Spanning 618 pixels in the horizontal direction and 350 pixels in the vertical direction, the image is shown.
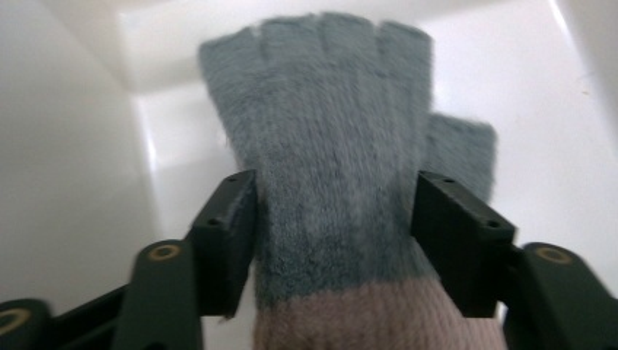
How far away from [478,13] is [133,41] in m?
0.17

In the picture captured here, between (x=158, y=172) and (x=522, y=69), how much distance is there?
180mm

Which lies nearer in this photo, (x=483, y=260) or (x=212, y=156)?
(x=483, y=260)

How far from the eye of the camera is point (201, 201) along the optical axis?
0.15m

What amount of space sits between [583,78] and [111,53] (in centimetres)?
22.5

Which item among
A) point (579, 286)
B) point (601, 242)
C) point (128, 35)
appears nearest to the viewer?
point (579, 286)

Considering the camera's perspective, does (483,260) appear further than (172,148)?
No

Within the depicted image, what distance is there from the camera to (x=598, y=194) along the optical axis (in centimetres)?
14.0

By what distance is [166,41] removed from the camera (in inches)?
6.20

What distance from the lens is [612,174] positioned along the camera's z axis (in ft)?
0.46

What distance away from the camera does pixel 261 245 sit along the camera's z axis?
0.10 metres

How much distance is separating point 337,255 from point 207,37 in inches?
4.99

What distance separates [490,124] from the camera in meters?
0.14

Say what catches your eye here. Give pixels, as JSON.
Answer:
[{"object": "glove", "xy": [335, 131]}]

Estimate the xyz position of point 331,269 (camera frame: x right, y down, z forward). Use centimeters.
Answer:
(0.7, 2.9, 9.7)

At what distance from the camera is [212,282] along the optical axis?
72 millimetres

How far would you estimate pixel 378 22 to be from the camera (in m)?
0.15

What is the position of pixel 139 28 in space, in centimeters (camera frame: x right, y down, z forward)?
(-8.7, -7.5, 16.0)
